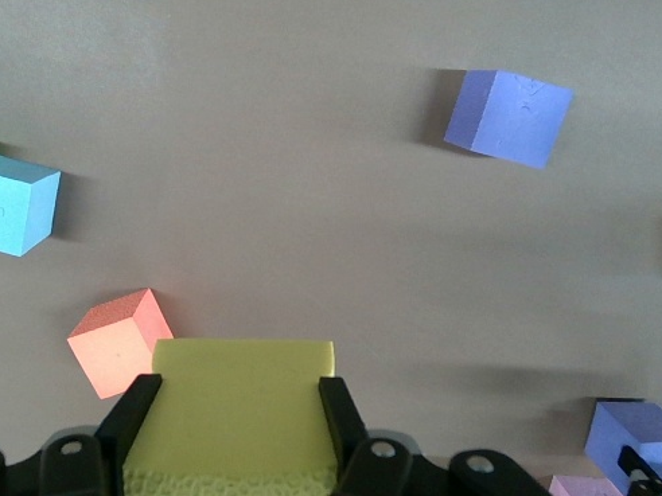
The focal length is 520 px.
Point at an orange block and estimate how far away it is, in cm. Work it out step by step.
Pixel: (113, 339)
Edge pixels: (80, 363), (165, 321)
Size in the image = √((165 − 80)² + (363 − 321)²) = 95 px
Physical size ≈ 7.8 cm
Depth = focal length × physical size / size in the image = 520 × 7.8 / 95 = 42.7 cm
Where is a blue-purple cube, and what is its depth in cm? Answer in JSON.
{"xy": [639, 425], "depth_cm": 48.2}
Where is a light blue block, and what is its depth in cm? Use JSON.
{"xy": [3, 196], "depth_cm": 38.8}
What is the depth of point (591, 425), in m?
0.526
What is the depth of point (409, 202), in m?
0.459
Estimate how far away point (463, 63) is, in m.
0.428
